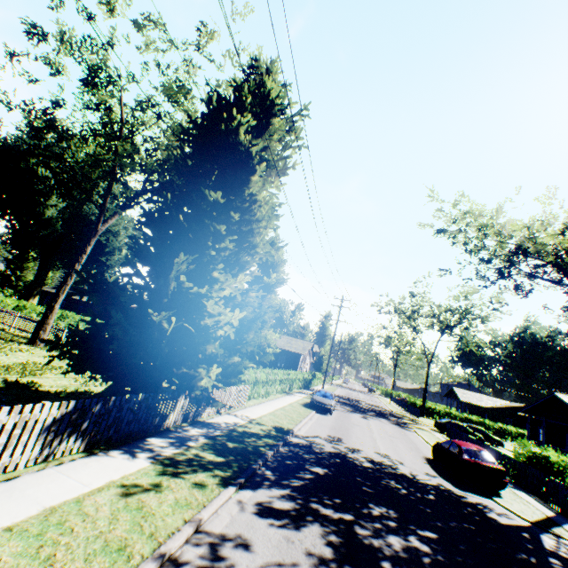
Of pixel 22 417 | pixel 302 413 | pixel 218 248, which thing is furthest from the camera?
pixel 302 413

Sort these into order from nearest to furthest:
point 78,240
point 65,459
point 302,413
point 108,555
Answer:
1. point 108,555
2. point 65,459
3. point 302,413
4. point 78,240

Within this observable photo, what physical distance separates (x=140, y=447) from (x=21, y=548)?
4078 millimetres

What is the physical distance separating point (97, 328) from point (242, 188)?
23.7 ft

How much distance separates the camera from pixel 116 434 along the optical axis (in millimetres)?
7793

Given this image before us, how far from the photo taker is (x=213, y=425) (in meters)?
11.5

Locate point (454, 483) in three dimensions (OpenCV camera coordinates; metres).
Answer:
(7.97, 9.30, 13.25)

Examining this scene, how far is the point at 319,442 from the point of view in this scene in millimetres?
13820

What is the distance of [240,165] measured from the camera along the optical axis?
36.7ft

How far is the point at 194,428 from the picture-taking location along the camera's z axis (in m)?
10.6

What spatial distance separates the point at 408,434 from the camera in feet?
79.8

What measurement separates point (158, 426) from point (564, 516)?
57.7ft

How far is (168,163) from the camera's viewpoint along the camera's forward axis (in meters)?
23.4

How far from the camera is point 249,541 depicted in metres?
5.40

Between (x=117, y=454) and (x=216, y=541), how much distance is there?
3.51 metres

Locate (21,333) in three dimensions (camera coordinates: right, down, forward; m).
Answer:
(-19.70, 3.70, 21.33)

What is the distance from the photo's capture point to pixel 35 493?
16.3ft

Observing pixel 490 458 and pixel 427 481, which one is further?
pixel 490 458

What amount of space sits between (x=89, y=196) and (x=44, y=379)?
1227 cm

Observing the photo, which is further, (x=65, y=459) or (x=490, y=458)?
(x=490, y=458)

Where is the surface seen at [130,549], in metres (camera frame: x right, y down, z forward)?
(-2.32, 4.04, 4.31)

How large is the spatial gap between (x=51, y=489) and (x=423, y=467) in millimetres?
15831

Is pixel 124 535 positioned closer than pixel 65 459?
Yes
